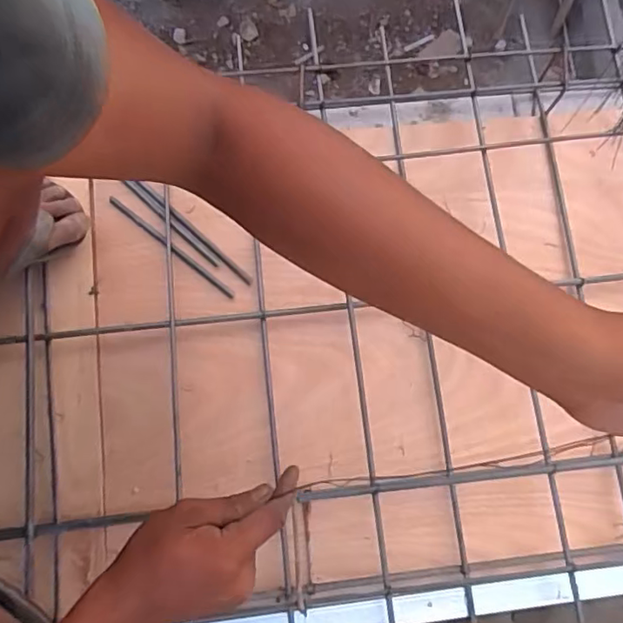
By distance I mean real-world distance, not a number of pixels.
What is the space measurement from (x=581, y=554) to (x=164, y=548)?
0.509m

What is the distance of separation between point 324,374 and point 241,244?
0.200 meters

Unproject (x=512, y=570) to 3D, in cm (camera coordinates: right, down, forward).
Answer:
(22.1, 28.5, 62.1)

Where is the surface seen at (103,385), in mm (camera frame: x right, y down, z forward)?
(-250, 89, 677)

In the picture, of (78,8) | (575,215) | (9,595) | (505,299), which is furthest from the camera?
(575,215)

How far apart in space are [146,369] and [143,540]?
0.324 m

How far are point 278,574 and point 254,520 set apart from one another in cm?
28.9

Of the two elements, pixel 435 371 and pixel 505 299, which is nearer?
pixel 505 299

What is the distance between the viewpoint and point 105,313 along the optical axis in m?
0.696

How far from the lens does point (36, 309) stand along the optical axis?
0.682 meters

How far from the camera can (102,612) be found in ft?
1.204

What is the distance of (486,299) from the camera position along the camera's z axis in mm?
280

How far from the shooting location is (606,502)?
680 millimetres

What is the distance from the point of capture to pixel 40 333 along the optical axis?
26.37 inches

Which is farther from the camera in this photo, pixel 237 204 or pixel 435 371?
pixel 435 371

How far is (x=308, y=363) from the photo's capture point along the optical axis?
0.690 m

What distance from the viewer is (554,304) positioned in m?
0.273

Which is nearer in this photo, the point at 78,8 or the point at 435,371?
the point at 78,8

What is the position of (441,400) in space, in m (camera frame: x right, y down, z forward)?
(0.158, 0.109, 0.687)

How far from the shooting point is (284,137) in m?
0.304

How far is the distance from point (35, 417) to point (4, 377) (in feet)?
0.196

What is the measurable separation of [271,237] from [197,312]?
38.1 cm

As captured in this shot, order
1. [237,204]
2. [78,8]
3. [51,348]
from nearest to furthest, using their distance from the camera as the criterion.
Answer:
1. [78,8]
2. [237,204]
3. [51,348]
